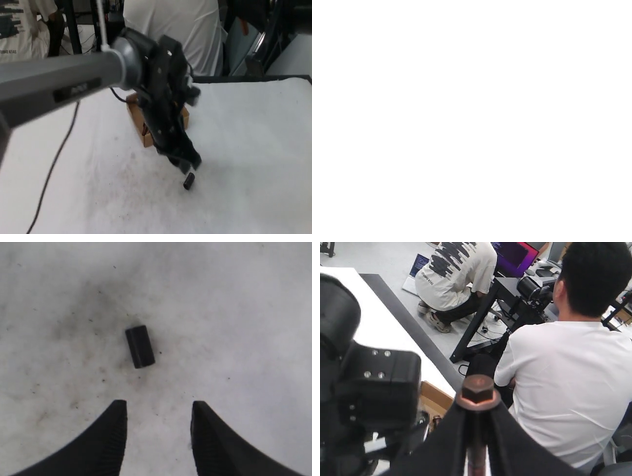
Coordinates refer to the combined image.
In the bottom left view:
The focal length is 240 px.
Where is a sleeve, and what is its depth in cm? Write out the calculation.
Position in the image: (140, 346)
Endpoints: (135, 327), (145, 366)
Size in the image = √((145 - 135)² + (366 - 327)²) = 40 px
Physical size ≈ 3.3 cm
Depth = focal length · physical size / size in the image = 240 · 3.3 / 40 = 19.8 cm
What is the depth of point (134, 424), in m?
0.209
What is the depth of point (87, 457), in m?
0.068
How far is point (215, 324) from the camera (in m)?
0.230
